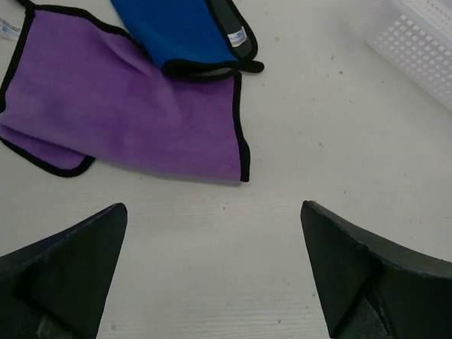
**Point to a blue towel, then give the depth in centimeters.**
<172, 16>, 40 cm

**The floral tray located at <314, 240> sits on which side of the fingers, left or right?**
can't see any floral tray

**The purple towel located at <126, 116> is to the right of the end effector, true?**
nope

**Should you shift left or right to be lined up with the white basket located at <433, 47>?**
right

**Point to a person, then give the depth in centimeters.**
person not visible

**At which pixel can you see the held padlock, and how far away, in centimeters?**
no held padlock in this image

